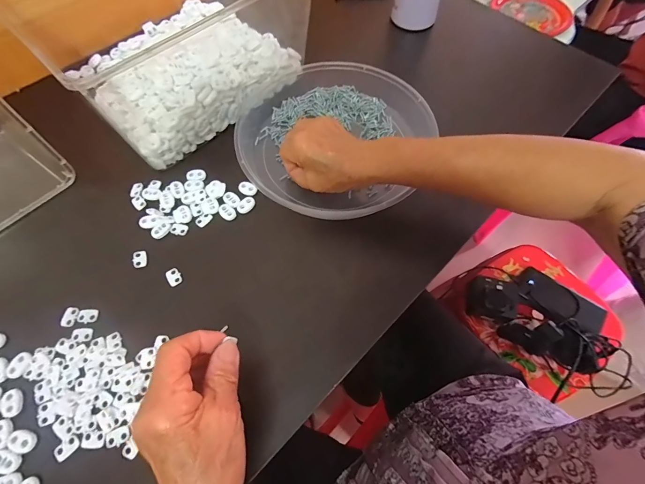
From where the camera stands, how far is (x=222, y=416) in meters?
0.205

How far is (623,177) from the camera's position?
23.7 centimetres

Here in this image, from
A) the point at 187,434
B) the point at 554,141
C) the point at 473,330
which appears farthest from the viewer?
the point at 473,330

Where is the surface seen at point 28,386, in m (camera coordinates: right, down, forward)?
(-0.262, 0.129, 0.290)

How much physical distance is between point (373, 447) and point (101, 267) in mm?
366

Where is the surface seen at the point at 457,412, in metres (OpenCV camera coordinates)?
(0.142, 0.179, 0.340)

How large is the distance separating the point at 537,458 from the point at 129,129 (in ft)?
1.582

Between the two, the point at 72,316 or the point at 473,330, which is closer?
the point at 72,316

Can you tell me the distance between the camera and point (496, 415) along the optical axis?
32.8 centimetres

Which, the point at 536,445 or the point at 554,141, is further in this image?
the point at 554,141

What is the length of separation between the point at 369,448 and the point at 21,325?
39.5 centimetres

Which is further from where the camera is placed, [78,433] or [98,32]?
[98,32]

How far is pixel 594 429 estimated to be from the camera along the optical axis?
19.6 cm

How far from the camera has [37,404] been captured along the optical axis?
0.284 m

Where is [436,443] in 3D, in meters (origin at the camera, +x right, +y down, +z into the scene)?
(0.110, 0.194, 0.314)

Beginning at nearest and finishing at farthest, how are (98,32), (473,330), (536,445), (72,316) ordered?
(536,445), (72,316), (98,32), (473,330)

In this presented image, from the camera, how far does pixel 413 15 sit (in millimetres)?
527

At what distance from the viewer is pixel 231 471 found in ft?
0.648

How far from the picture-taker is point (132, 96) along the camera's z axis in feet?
1.300

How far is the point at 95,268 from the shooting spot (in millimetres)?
344

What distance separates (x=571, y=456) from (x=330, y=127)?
0.311 meters

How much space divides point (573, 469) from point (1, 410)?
43.4cm

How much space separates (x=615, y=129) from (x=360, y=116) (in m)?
0.609
